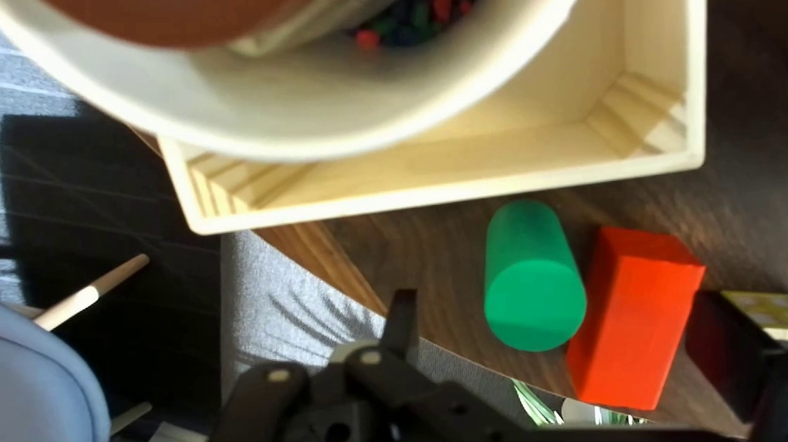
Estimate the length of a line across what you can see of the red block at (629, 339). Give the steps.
True span ≈ 6.5 cm
Endpoints: (615, 407), (653, 232)
Span in the image = √((653 − 615)² + (407 − 232)²) = 179 px
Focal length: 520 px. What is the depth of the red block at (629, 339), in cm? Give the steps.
Distance = focal length × true span / span in the image = 520 × 6.5 / 179 = 18.9 cm
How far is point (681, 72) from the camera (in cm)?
12.0
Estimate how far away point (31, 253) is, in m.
1.426
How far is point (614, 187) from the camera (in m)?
0.189
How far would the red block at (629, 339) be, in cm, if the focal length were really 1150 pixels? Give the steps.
Distance = focal length × true span / span in the image = 1150 × 6.5 / 179 = 41.8 cm
